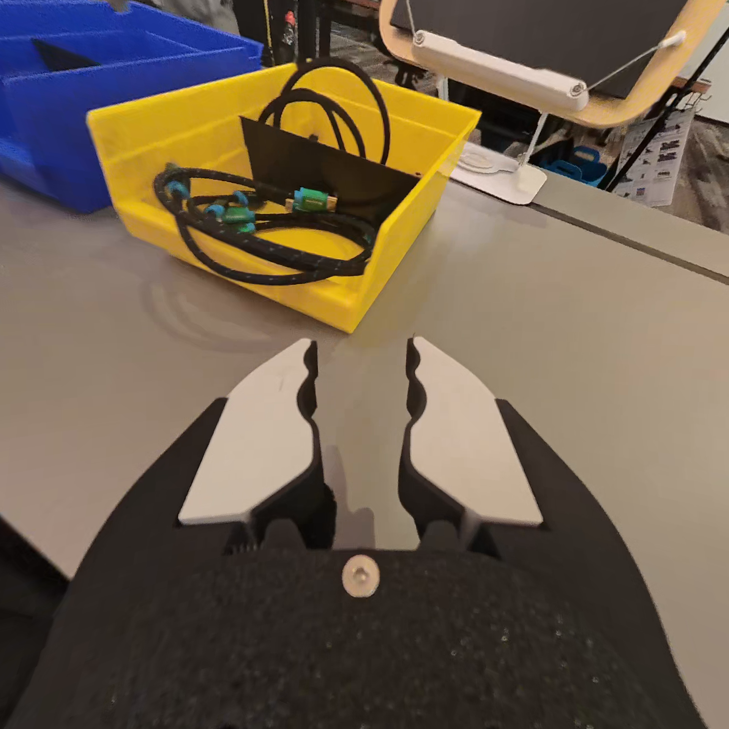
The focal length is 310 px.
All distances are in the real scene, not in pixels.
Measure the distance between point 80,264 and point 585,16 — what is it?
21.25 inches

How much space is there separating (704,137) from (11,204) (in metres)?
6.342

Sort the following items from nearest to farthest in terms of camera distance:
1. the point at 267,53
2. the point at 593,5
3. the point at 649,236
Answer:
1. the point at 593,5
2. the point at 649,236
3. the point at 267,53

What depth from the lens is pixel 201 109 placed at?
0.259m

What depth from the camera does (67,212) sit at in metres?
0.294

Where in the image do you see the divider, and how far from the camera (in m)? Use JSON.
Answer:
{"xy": [315, 161], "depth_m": 0.296}

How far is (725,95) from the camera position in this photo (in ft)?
13.051

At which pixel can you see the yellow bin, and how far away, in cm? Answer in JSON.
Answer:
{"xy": [300, 292], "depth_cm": 21.5}

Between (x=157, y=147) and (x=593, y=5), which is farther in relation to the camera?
(x=593, y=5)

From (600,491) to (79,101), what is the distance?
0.489 m

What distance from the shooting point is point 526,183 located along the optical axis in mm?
485

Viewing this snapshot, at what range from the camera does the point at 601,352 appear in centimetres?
28.6

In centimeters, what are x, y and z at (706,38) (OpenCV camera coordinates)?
(411.1, -391.9, 367.7)

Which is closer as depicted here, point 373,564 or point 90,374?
point 373,564

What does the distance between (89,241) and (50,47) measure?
10.05 inches

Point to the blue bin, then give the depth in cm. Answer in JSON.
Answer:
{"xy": [118, 79], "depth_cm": 26.1}

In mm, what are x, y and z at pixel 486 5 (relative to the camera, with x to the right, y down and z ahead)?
(134, -395, 337)

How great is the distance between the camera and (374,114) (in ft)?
1.189

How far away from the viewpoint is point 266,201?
1.123 ft

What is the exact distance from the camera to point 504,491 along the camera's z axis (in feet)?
0.218
